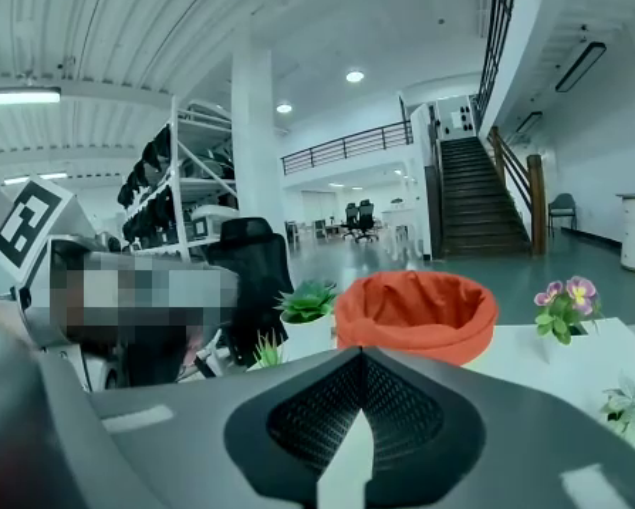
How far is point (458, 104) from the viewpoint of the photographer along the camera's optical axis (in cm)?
401.3

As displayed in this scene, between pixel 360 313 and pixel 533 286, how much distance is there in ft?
6.997

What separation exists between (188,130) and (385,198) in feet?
15.625

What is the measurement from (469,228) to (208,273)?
10.847 feet

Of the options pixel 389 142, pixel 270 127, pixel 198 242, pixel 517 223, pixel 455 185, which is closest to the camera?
pixel 198 242

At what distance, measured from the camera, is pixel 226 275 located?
6.06 inches

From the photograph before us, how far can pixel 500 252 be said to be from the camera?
6.993 feet

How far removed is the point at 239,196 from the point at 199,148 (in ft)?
2.165

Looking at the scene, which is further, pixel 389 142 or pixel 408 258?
pixel 389 142

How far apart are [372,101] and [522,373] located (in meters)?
6.412

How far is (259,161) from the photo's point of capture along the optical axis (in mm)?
1512

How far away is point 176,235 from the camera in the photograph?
1.338 metres

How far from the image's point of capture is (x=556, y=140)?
1797 millimetres

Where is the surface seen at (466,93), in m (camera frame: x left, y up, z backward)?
(-3.467, 4.017, -3.630)

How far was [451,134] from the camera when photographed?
4.326 metres

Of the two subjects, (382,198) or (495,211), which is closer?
(495,211)

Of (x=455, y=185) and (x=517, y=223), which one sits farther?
(x=455, y=185)

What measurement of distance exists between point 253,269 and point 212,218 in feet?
1.565

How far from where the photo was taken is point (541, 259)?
1.673m

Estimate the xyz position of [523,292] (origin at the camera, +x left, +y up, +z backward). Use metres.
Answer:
(-1.727, -0.357, -1.305)

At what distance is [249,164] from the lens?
1.465 meters

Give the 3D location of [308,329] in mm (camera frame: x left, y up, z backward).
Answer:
(19, -146, -418)

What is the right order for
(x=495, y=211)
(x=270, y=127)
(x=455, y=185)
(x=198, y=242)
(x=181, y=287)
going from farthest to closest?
(x=455, y=185), (x=495, y=211), (x=270, y=127), (x=198, y=242), (x=181, y=287)
